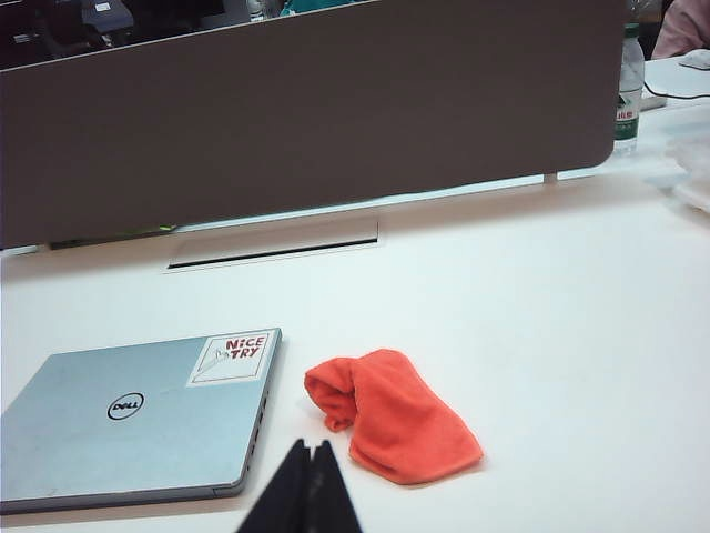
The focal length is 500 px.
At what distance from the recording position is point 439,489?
0.445 meters

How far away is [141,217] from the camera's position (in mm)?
966

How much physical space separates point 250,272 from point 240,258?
60mm

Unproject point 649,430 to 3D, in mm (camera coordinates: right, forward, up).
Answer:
(262, 461, -150)

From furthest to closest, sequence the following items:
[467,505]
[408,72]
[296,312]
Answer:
[408,72], [296,312], [467,505]

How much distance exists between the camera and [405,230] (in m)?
0.857

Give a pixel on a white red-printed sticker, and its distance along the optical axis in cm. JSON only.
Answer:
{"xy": [235, 358], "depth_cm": 61.4}

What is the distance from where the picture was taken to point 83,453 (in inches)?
20.57

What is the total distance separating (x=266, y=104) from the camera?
835 mm

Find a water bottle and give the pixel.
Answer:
[629, 78]

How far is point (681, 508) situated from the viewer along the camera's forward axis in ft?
1.302

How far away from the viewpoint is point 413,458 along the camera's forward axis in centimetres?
46.5

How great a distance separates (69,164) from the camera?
35.77 inches

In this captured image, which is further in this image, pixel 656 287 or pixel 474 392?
pixel 656 287

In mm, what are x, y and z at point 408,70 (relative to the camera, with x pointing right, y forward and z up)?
(75, 798, 306)

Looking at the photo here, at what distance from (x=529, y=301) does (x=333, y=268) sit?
0.987 feet

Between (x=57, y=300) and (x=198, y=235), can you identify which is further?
(x=198, y=235)

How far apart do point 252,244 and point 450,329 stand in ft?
1.414

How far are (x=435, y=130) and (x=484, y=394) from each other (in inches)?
19.15

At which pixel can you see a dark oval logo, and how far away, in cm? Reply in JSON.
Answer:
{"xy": [125, 408], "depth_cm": 57.2}
